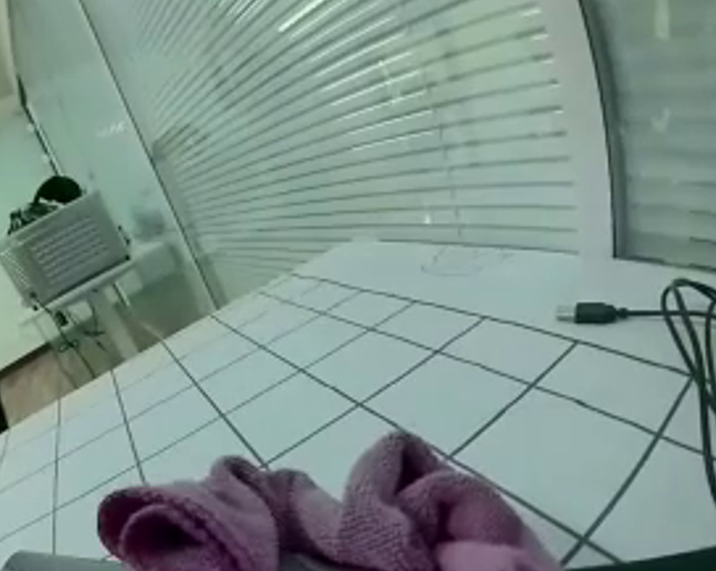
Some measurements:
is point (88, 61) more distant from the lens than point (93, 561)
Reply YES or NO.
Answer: YES
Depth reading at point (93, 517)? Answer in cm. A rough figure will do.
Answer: 17 cm
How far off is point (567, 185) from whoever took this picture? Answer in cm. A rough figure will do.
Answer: 37 cm
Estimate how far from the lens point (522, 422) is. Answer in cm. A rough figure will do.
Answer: 19 cm
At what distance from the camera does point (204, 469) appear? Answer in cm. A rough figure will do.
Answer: 20 cm
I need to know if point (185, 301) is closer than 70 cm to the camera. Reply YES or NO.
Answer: NO
